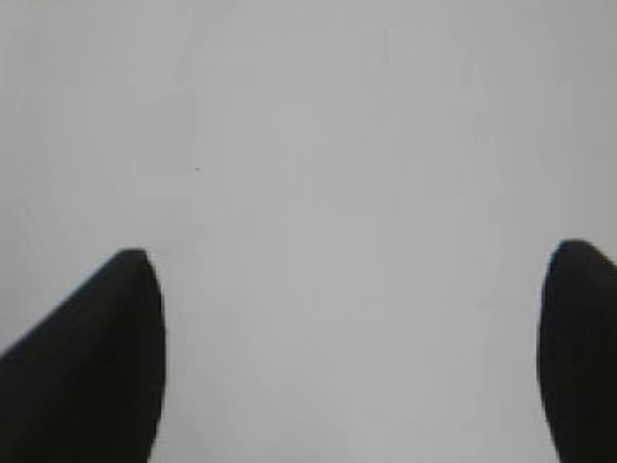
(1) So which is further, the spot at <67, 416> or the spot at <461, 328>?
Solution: spot at <461, 328>
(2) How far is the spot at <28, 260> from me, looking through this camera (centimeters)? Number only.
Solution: 37.8
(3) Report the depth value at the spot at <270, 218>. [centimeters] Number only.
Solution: 37.8
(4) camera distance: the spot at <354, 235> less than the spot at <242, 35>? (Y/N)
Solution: Y
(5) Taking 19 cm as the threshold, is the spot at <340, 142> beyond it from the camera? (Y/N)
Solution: Y
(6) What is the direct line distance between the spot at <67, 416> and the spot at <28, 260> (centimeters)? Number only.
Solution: 30.6
